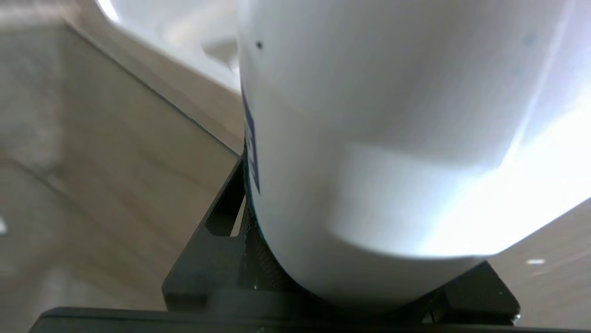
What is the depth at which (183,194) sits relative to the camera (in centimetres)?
87.8

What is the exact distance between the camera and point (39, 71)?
2.331 feet

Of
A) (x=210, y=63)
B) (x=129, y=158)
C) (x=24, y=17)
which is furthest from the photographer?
(x=129, y=158)

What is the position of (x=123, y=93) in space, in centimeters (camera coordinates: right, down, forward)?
(-41.8, -17.6, 71.0)

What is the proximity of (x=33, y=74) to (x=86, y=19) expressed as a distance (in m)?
0.212

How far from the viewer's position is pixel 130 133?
2.585 ft

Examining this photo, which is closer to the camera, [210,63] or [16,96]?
[210,63]

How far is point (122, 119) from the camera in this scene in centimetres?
76.6

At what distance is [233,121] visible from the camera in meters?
0.667

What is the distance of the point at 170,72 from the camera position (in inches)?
24.91

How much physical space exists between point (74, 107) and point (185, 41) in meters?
0.743

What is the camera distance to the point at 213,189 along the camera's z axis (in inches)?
32.44

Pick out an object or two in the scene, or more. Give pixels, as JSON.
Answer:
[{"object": "bottle", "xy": [369, 139]}]

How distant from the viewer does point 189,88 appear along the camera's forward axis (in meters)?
0.642

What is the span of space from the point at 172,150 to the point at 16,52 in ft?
1.224

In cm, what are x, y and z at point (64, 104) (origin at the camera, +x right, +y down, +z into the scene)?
(-63.6, -16.8, 80.3)

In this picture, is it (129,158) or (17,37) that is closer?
(17,37)

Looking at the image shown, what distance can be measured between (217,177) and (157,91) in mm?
256
